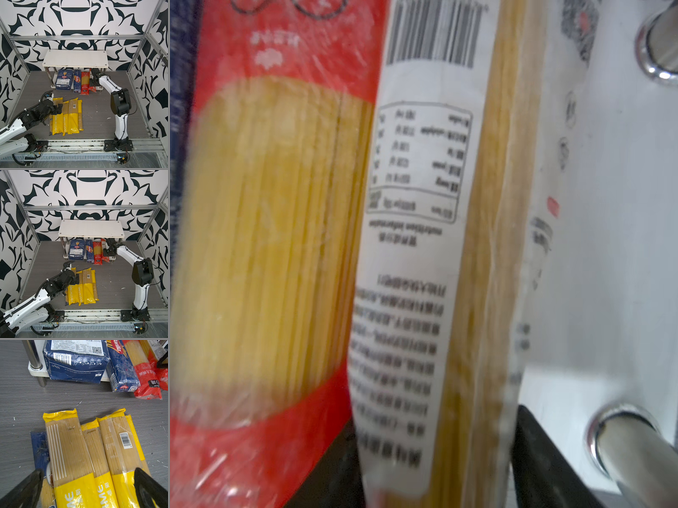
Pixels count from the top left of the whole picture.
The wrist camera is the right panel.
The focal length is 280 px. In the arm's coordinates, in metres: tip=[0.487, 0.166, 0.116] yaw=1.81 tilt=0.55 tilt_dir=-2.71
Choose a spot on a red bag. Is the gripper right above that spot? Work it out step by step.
Red bag: pixel (265, 241)
Where the gripper would land: (440, 418)
Error right in the picture ≈ -0.060 m
Error up in the picture ≈ 0.056 m
Picture right, in the arm's axes = (cos(yaw), sin(yaw)) = (cos(1.81), sin(1.81)) = (-0.237, 0.972)
Picture up, in the arm's axes = (-sin(yaw), cos(yaw)) = (-0.972, -0.237)
Move = error right · picture right + error up · picture up = -0.060 · (-0.237, 0.972) + 0.056 · (-0.972, -0.237) = (-0.040, -0.072) m
Goal = tip + move = (0.487, 0.166) + (-0.040, -0.072) = (0.447, 0.094) m
Distance to move = √((-0.040)² + (-0.072)²) = 0.082 m
Lined up (within 0.02 m)? 0.082 ≥ 0.02, so no
